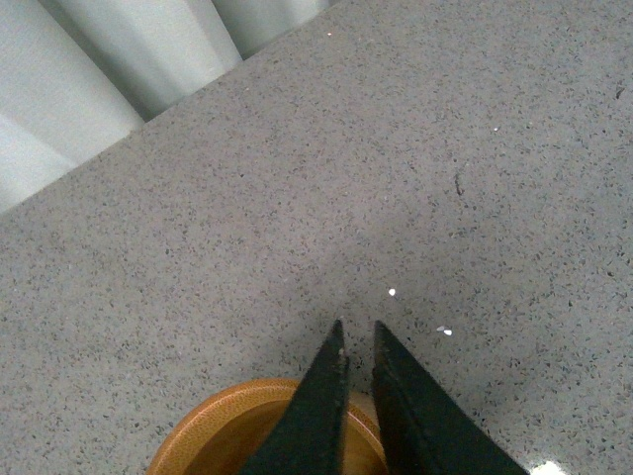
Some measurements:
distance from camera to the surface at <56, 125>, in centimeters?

31 cm

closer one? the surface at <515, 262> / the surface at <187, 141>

the surface at <515, 262>

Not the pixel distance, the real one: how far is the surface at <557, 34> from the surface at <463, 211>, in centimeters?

16 cm

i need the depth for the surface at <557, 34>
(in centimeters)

29 cm

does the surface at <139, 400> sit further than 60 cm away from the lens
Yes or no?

no

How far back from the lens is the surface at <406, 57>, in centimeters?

32 cm

